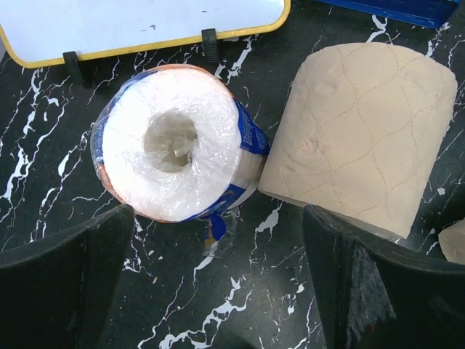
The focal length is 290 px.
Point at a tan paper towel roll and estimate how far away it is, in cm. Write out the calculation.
Position in the image: (367, 115)
Opposite edges: (287, 103), (435, 156)
Size in pixels = sqrt((435 - 287)**2 + (156 - 103)**2) = 157 px
Actual size ~ 9.8 cm
Depth = focal length * actual size / size in pixels = 290 * 9.8 / 157 = 18.1 cm
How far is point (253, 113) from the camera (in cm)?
28.8
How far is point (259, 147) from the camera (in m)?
0.216
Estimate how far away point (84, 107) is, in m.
0.326
